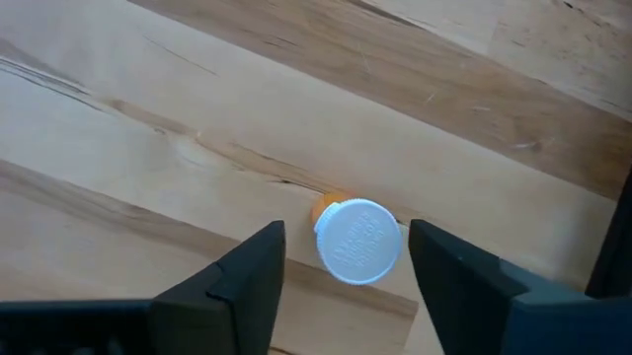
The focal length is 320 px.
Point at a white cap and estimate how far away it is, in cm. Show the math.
Pixel: (356, 228)
Edges: (352, 199), (367, 283)
Size in the image = sqrt((367 - 352)**2 + (283 - 199)**2) = 85 px
Actual size ~ 2.7 cm
Distance = focal length * actual size / size in the image = 320 * 2.7 / 85 = 10.2 cm
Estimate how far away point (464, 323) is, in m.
0.073
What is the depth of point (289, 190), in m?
0.159
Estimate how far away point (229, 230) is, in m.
0.156
